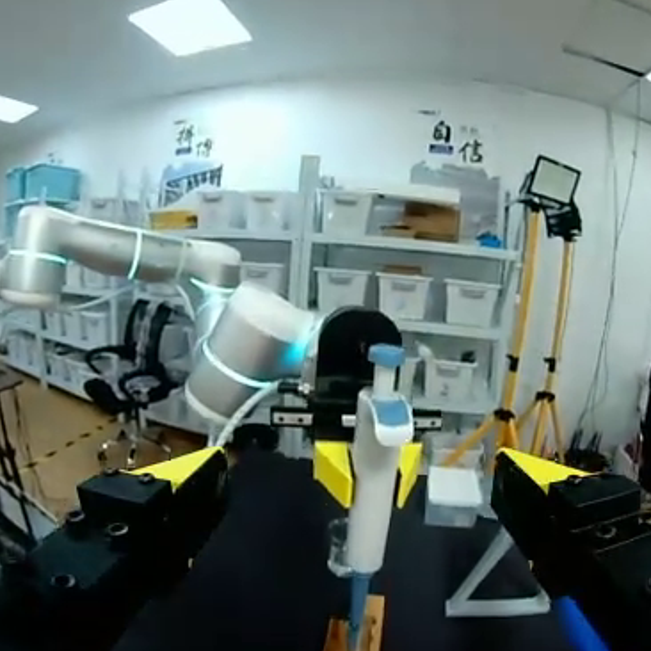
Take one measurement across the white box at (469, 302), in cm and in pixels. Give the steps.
True span ≈ 25.7 cm
Endpoints: (446, 300), (494, 306)
Span in the image = √((494 - 446)² + (306 - 300)²) = 48 px
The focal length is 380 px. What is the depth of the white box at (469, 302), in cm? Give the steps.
Depth = focal length · true span / span in the image = 380 · 25.7 / 48 = 203.5 cm
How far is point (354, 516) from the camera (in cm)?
19.5
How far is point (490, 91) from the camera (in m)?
2.180
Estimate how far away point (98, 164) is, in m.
2.682
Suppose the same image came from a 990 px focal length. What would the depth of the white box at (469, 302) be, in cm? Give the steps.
Depth = focal length · true span / span in the image = 990 · 25.7 / 48 = 530.1 cm
